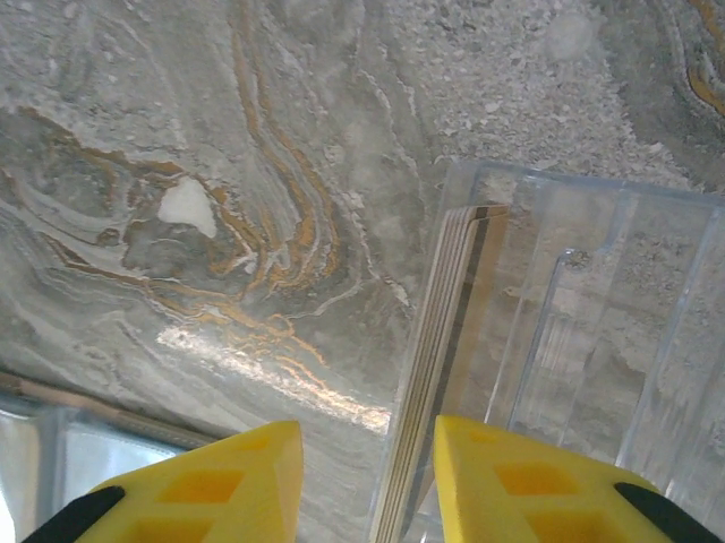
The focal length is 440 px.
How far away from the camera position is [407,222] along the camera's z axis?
139 mm

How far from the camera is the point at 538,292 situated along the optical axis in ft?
0.451

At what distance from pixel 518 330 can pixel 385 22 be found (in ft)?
0.335

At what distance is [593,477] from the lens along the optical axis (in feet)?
0.212

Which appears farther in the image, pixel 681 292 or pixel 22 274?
pixel 22 274

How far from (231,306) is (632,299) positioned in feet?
0.426

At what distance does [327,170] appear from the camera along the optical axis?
14.0 cm

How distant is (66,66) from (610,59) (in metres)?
0.169

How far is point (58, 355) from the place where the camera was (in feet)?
0.562

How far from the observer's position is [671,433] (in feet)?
0.460

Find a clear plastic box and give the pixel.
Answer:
(599, 294)

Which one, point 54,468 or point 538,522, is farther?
point 54,468

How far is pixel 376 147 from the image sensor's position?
13.6 centimetres

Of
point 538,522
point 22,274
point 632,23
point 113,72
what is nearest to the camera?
point 538,522

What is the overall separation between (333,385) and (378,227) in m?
0.058

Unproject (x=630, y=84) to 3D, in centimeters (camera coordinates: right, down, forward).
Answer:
(7.4, -5.2, 12.1)

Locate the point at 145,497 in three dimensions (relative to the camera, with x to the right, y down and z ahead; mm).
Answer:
(-31, 32, 62)

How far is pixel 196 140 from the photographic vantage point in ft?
0.473
